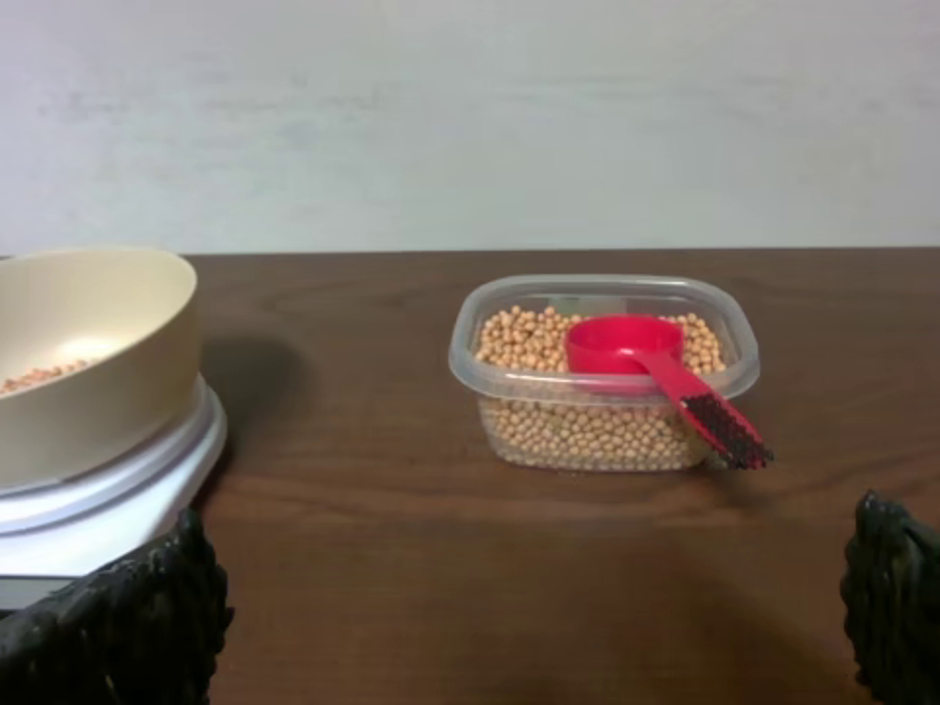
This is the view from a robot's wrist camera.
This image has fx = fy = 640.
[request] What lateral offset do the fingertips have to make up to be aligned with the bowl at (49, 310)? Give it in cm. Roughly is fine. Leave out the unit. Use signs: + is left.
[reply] +28
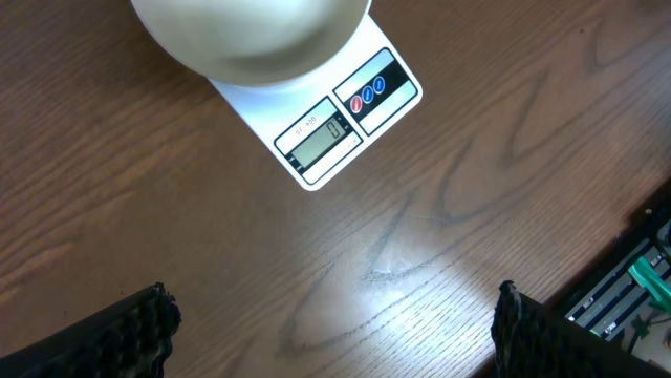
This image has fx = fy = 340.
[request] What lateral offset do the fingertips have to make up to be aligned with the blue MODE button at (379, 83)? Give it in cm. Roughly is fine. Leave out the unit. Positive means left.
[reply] -4
